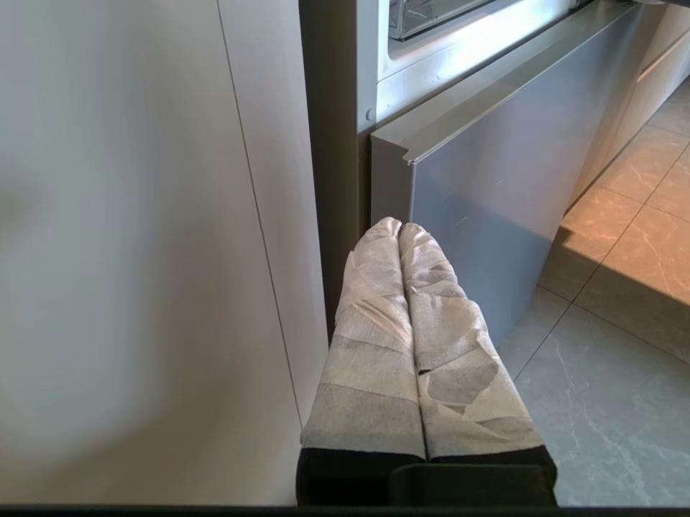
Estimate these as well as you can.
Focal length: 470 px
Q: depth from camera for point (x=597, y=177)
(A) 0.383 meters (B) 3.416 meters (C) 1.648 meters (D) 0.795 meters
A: C
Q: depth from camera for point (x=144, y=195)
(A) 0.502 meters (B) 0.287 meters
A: B
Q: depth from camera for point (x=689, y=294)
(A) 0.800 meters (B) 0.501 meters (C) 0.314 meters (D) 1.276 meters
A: D
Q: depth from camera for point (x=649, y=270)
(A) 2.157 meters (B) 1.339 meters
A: B
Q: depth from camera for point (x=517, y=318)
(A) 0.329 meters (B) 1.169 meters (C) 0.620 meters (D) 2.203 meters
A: B
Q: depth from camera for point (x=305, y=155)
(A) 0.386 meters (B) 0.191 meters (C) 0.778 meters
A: A
